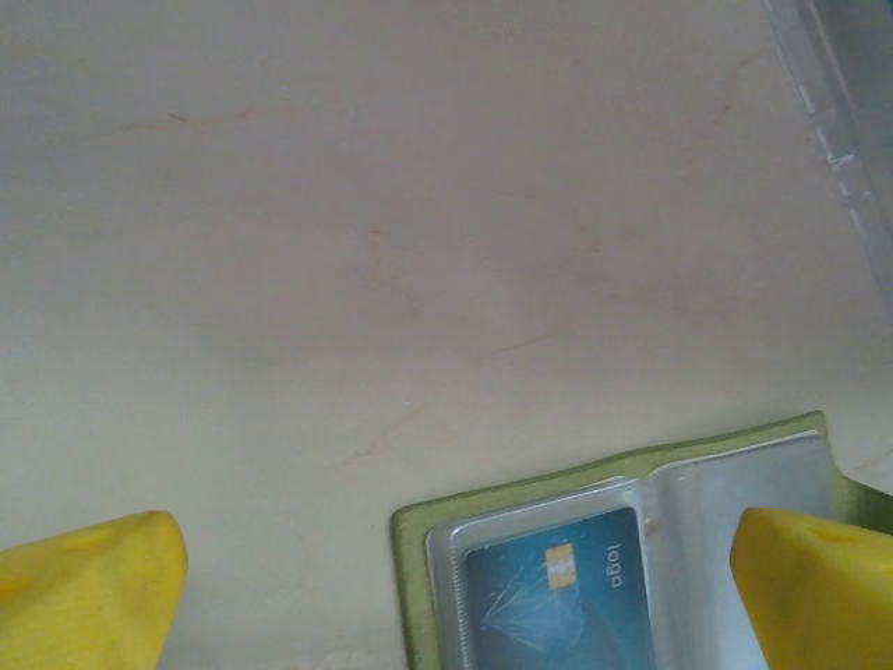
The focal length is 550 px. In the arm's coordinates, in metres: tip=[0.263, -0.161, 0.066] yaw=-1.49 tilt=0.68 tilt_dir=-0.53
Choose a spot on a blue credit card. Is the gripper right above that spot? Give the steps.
Blue credit card: pixel (556, 593)
Spot straight below the gripper: (373, 488)
Offset right in the picture ≈ 0.047 m
Offset up in the picture ≈ -0.030 m
Picture right, in the arm's axes = (cos(yaw), sin(yaw)) = (cos(-1.49), sin(-1.49)) = (0.081, -0.997)
Picture up, in the arm's axes = (-sin(yaw), cos(yaw)) = (0.997, 0.081)
Move = offset right × picture right + offset up × picture up = 0.047 × (0.081, -0.997) + (-0.030) × (0.997, 0.081) = (-0.026, -0.049) m
Target = tip + move = (0.263, -0.161) + (-0.026, -0.049) = (0.237, -0.210) m
Distance to move = √((-0.026)² + (-0.049)²) = 0.055 m
Lined up (within 0.02 m)? 0.055 ≥ 0.02, so no
